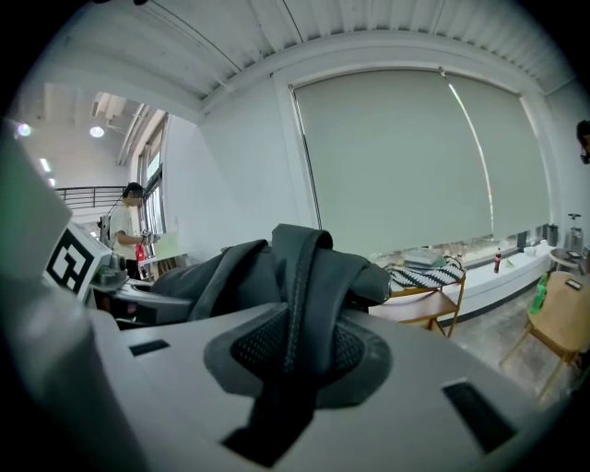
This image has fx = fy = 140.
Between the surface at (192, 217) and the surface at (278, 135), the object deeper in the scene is the surface at (192, 217).
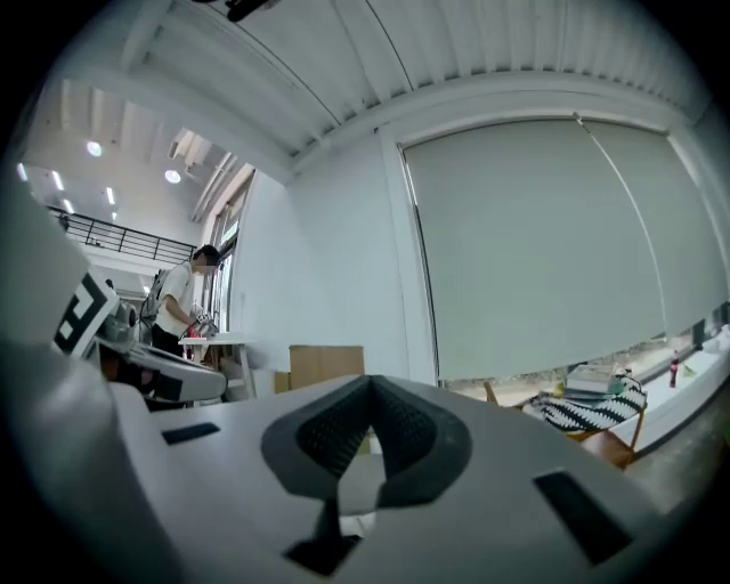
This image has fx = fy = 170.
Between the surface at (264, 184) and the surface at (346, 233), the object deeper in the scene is the surface at (264, 184).
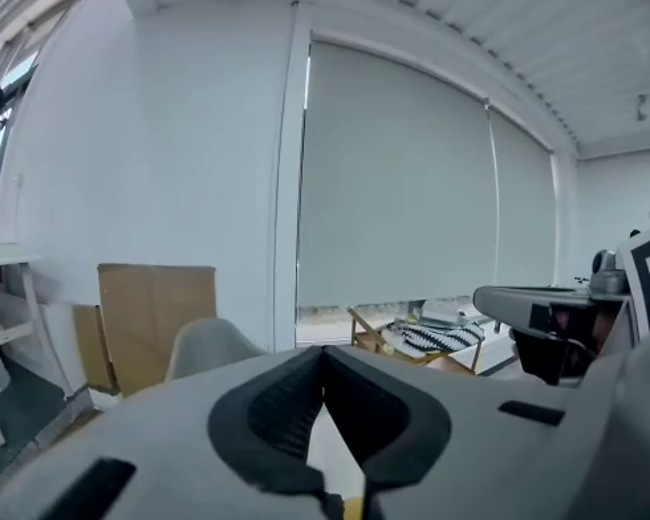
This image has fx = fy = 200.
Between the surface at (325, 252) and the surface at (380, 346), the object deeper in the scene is the surface at (325, 252).
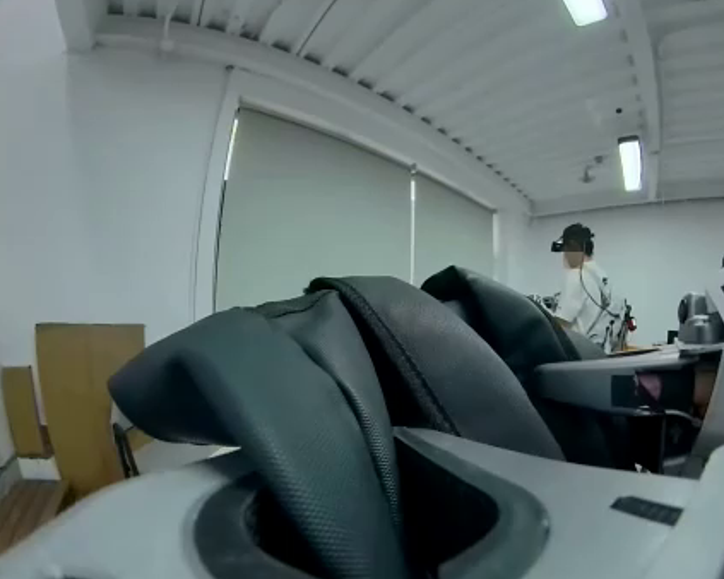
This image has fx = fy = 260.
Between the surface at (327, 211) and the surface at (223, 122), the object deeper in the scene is the surface at (327, 211).
